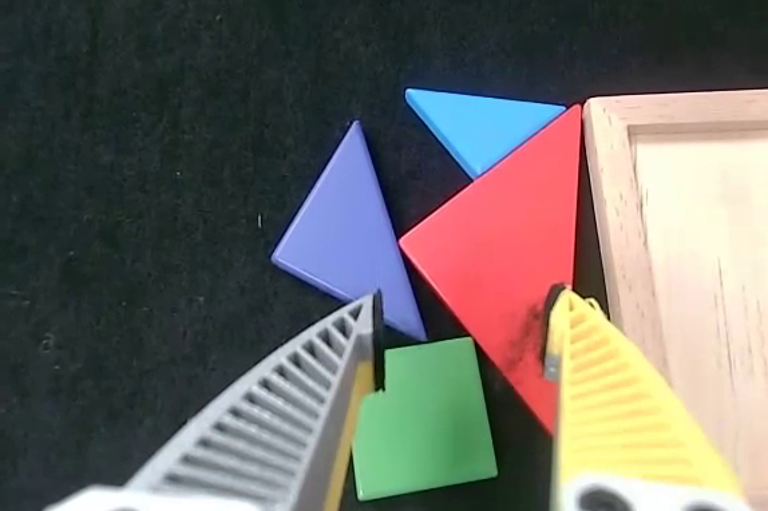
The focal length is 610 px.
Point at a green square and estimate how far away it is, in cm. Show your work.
Pixel: (422, 420)
Opposite edges: (402, 347), (428, 488)
Size in pixels = √((428 − 402)² + (488 − 347)²) = 143 px
Real size ≈ 3.4 cm
Depth = focal length × real size / size in pixels = 610 × 3.4 / 143 = 14.5 cm
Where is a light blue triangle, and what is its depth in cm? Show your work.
Pixel: (479, 125)
Opposite edges: (477, 177), (486, 96)
Size in pixels = √((486 − 477)² + (177 − 96)²) = 81 px
Real size ≈ 2.5 cm
Depth = focal length × real size / size in pixels = 610 × 2.5 / 81 = 18.8 cm
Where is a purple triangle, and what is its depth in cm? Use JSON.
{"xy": [345, 233], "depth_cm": 16.6}
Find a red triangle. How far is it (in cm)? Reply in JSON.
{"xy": [502, 246], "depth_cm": 16.6}
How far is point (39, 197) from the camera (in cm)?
17.8
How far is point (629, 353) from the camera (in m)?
0.109
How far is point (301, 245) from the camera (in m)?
0.165
